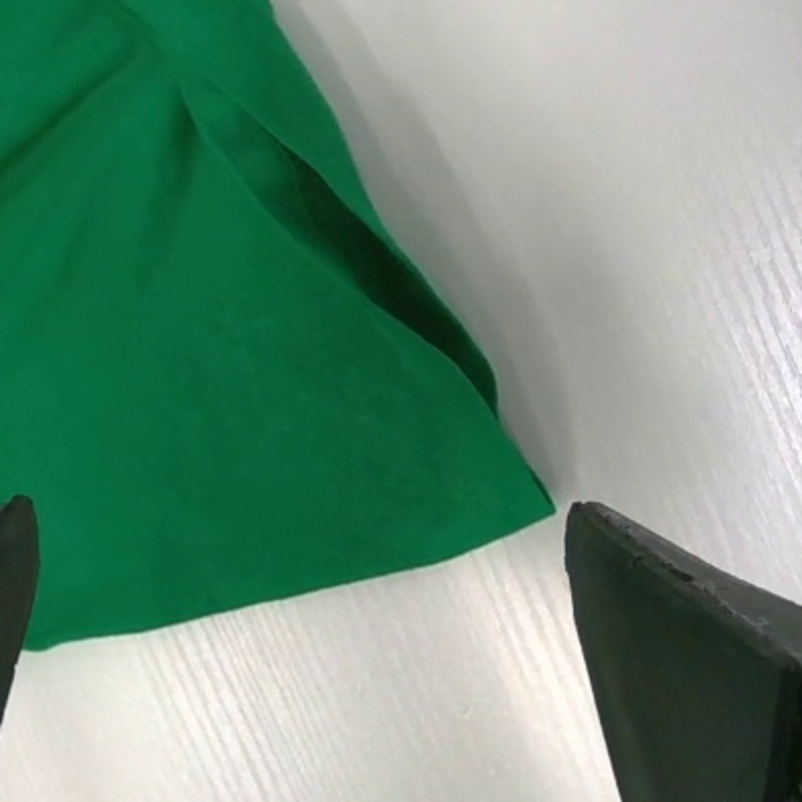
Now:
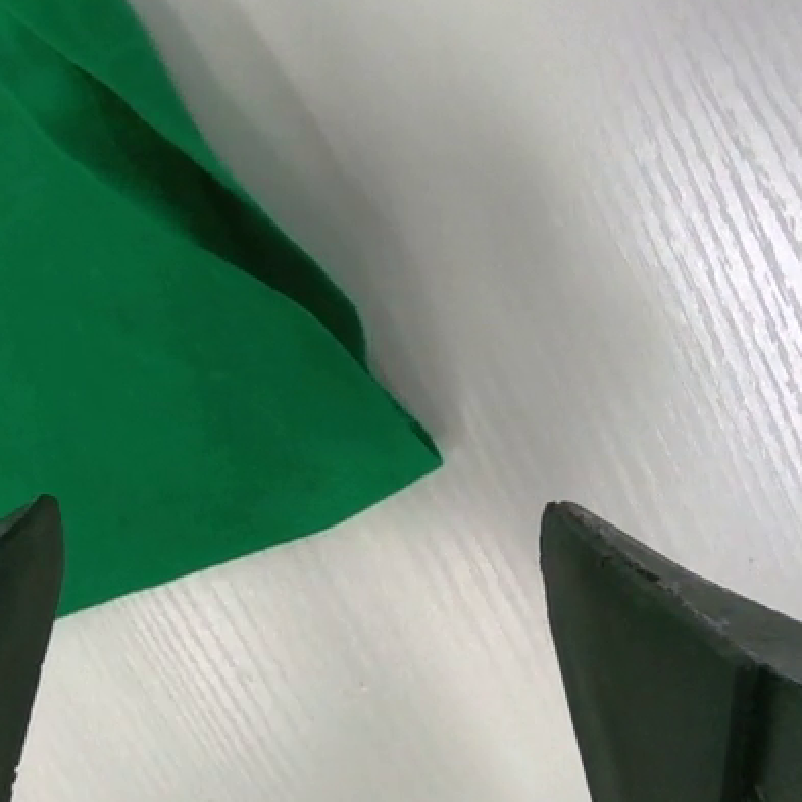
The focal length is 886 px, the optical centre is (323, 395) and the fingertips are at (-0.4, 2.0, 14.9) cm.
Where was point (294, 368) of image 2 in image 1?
[433, 415]
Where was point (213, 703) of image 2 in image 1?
[325, 715]
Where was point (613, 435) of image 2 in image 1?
[715, 500]
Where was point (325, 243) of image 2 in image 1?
[473, 313]
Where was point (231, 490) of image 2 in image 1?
[362, 518]
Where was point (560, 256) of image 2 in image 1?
[677, 338]
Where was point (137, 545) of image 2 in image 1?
[272, 562]
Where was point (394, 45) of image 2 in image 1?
[548, 156]
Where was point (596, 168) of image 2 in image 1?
[715, 265]
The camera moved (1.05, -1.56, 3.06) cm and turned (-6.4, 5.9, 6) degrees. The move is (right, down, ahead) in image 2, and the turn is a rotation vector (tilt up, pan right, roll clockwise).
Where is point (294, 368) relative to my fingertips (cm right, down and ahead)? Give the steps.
In image 1: (433, 415)
Lens distortion: small
Without the rotation = (433, 415) rotated by (6.4, -5.9, -6) degrees = (338, 309)
Disparity in y = 309 − 368 = -59 px
Pixels from centre = 309 − 395 = -86 px
Depth = (focal length × move down − pixels from centre × move ahead) / disparity = (886 × (-1.56) − (-86) × 3.06) / (-59) = (-1382.16 − (-263.16)) / (-59) = -1119 / (-59) = 19.0 cm
Right of the camera = (x − centre x) × depth / focal length = (294 − 323) × 19.0 / 886 = -0.6 cm
Down from the camera = (y − centre y) × depth / focal length = (368 − 395) × 19.0 / 886 = -0.6 cm
Offset = (right, down, depth) − fingertips = (-0.6, -0.6, 19.0) − (-0.4, 2.0, 14.9) = (-0.2, -2.6, 4.1) cm
Would the fingertips close on that exact spot? no
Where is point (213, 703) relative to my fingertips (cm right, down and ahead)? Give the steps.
In image 1: (325, 715)
Lens distortion: small
Without the rotation = (325, 715) rotated by (6.4, -5.9, -6) degrees = (262, 611)
Disparity in y = 611 − 703 = -92 px
Pixels from centre = 611 − 395 = 216 px
Depth = (focal length × move down − pixels from centre × move ahead) / disparity = (886 × (-1.56) − 216 × 3.06) / (-92) = (-1382.16 − 660.96) / (-92) = -2043.12 / (-92) = 22.2 cm
Right of the camera = (x − centre x) × depth / focal length = (213 − 323) × 22.2 / 886 = -2.8 cm
Down from the camera = (y − centre y) × depth / focal length = (703 − 395) × 22.2 / 886 = 7.7 cm
Offset = (right, down, depth) − fingertips = (-2.8, 7.7, 22.2) − (-0.4, 2.0, 14.9) = (-2.4, 5.7, 7.3) cm
Would the fingertips close on that exact spot? no
